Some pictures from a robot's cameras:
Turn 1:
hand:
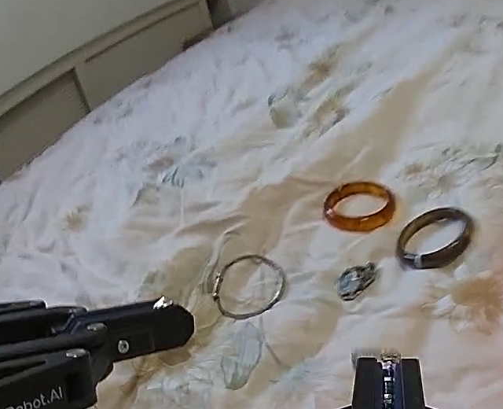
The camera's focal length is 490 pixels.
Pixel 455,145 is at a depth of 53 cm.
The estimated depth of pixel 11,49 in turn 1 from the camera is 146 cm.
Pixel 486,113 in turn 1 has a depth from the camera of 58 cm.
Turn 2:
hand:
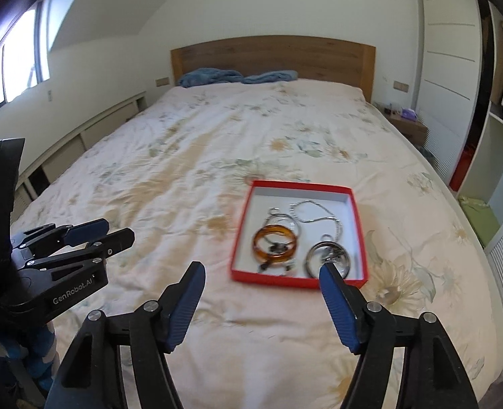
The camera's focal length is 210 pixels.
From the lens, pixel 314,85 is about 122 cm away.
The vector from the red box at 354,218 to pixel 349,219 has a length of 3 cm.
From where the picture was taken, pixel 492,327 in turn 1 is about 32 cm away.
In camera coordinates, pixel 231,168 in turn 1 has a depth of 63 cm.
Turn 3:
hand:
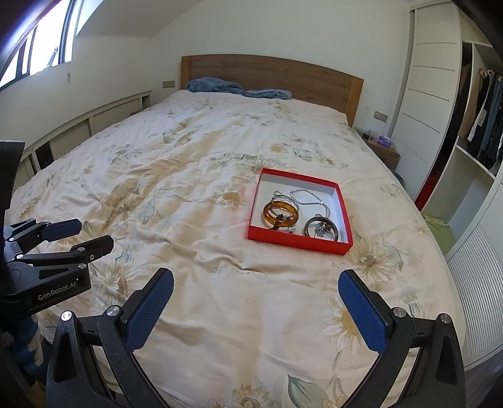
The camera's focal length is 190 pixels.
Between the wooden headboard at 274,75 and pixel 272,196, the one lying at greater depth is the wooden headboard at 274,75.
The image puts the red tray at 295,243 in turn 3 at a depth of 35 cm.
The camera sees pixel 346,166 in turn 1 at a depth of 55 cm.
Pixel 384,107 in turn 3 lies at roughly 150 cm from the camera.
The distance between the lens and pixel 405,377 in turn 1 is 10 cm.
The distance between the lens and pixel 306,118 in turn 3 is 123 cm.
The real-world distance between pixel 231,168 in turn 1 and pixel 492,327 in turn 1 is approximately 39 cm.
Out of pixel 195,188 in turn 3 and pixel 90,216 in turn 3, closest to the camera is pixel 90,216 in turn 3.
